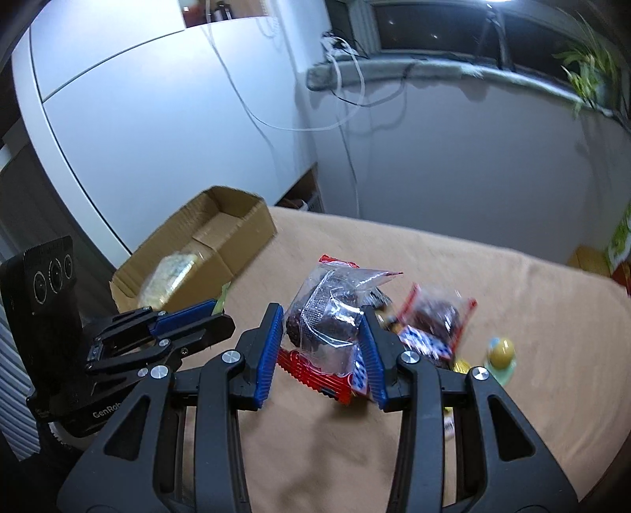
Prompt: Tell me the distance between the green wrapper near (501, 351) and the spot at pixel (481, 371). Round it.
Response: 6 inches

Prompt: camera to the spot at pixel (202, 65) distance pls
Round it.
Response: 14 inches

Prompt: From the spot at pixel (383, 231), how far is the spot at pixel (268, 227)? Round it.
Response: 6 inches

